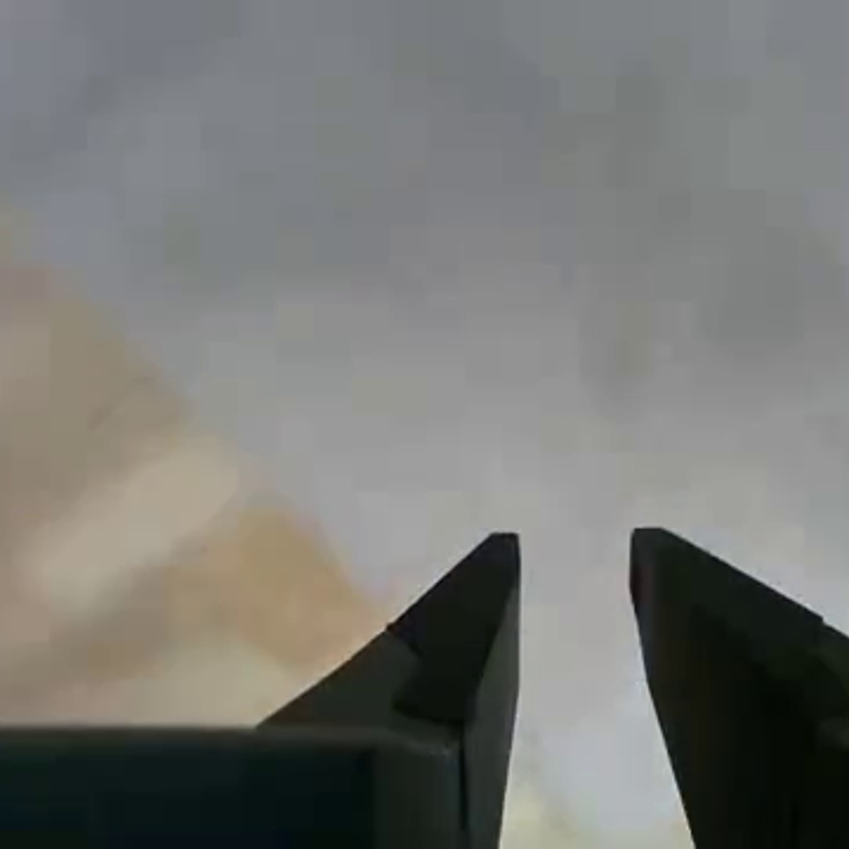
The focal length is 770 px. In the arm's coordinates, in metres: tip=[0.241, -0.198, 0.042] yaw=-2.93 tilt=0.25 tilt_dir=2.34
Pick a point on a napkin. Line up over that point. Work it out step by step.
Napkin: pixel (527, 281)
Where the gripper would land: (528, 403)
Gap right in the picture ≈ -0.001 m
Gap up in the picture ≈ 0.025 m
Picture right, in the arm's axes = (cos(yaw), sin(yaw)) = (cos(-2.93), sin(-2.93)) = (-0.978, -0.210)
Picture up, in the arm's axes = (-sin(yaw), cos(yaw)) = (0.210, -0.978)
Move = gap right × picture right + gap up × picture up = -0.001 × (-0.978, -0.210) + 0.025 × (0.210, -0.978) = (0.006, -0.024) m
Target = tip + move = (0.241, -0.198) + (0.006, -0.024) = (0.247, -0.222) m
Length of the move = √(0.006² + (-0.024)²) = 0.025 m
Lined up before moving (within 0.02 m)? 0.025 ≥ 0.02, so no
